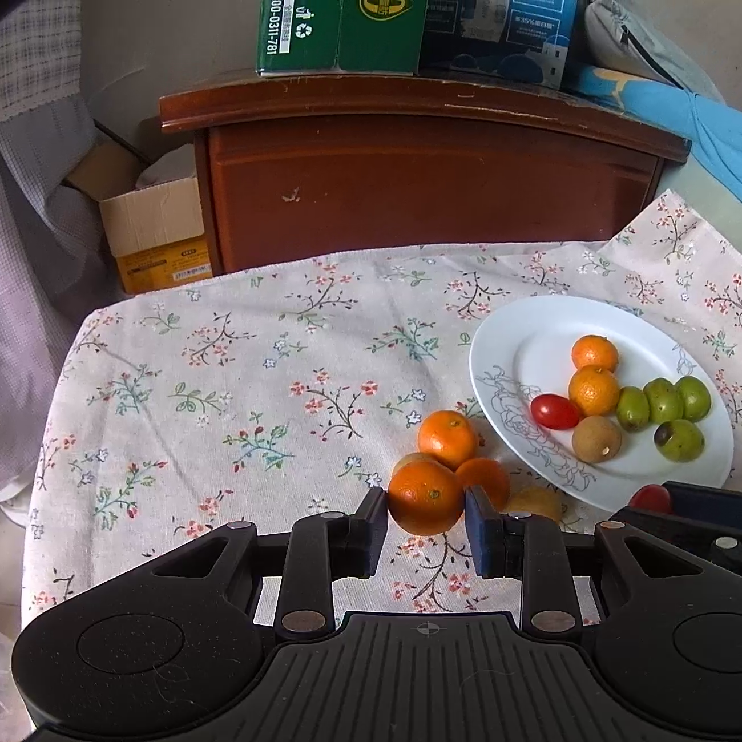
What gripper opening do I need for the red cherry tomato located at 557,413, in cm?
I'd estimate 2.0 centimetres.
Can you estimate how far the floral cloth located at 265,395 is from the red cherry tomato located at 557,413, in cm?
About 17.7 centimetres.
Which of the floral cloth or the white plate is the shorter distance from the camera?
I'd say the floral cloth.
